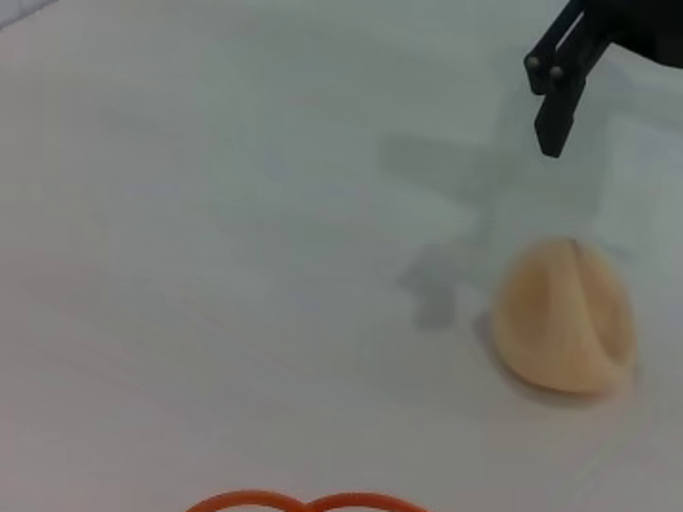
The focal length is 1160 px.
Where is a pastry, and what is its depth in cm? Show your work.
Location: (564, 315)
Edges: (563, 236), (563, 393)
Span in pixels = 393 - 236 = 157 px
Actual span ≈ 6.2 cm
Distance = focal length · actual span / span in pixels = 1160 · 6.2 / 157 = 45.8 cm
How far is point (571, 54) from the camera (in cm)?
45.0
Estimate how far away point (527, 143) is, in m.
0.64
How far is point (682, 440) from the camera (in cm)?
43.7
